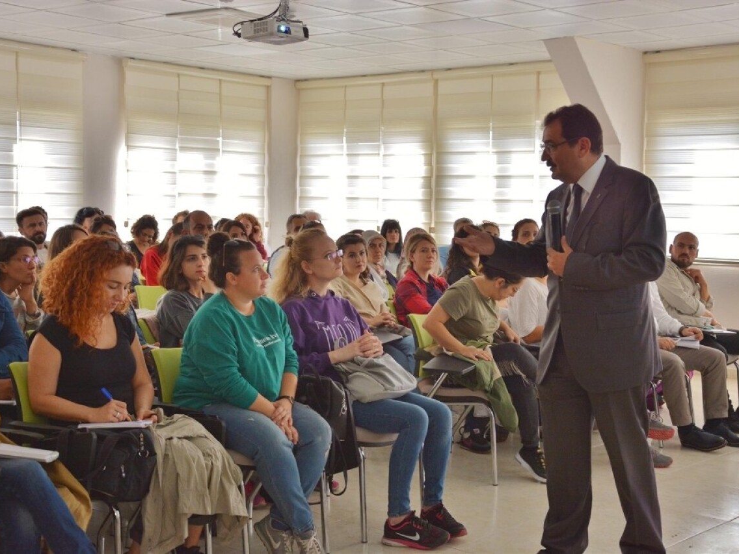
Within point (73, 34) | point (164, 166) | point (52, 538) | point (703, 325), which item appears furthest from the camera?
point (164, 166)

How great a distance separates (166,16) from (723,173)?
16.8 feet

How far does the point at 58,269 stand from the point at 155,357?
0.52 metres

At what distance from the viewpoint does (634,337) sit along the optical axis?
318 centimetres

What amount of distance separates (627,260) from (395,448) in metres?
1.41

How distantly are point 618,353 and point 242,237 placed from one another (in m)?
4.42

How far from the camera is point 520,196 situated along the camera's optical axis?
10095 mm

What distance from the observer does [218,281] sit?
3822 mm

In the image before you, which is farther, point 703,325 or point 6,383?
point 703,325

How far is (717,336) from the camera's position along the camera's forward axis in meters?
6.76

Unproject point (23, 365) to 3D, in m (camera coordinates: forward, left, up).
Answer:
(3.29, 1.18, -0.30)

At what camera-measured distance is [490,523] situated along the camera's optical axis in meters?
4.30

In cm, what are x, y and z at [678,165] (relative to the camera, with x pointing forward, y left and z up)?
(901, -292, 106)

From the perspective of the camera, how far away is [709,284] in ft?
29.4

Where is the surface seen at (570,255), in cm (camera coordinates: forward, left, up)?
(313, -66, 7)

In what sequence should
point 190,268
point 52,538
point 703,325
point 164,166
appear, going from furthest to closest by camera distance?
1. point 164,166
2. point 703,325
3. point 190,268
4. point 52,538

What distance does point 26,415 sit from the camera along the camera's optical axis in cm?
329

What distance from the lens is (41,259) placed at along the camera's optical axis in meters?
7.73

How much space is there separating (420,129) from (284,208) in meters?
2.16

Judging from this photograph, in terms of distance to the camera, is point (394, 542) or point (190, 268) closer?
point (394, 542)

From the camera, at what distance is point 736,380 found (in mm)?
8563

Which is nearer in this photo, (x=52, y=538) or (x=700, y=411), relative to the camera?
(x=52, y=538)

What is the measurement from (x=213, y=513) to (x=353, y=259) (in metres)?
2.61
